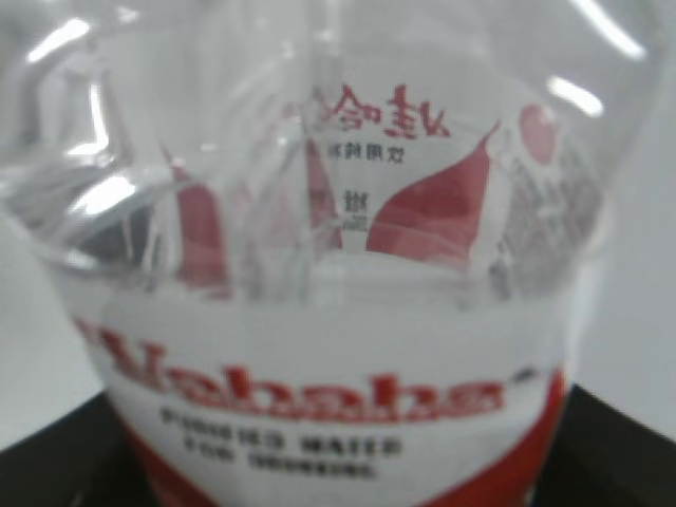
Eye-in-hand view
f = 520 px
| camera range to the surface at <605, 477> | 61 millimeters |
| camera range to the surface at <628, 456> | 64 millimeters |
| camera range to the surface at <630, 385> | 318 millimeters |
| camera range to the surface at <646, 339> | 324 millimeters |
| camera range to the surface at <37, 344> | 284 millimeters |
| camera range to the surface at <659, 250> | 335 millimeters |
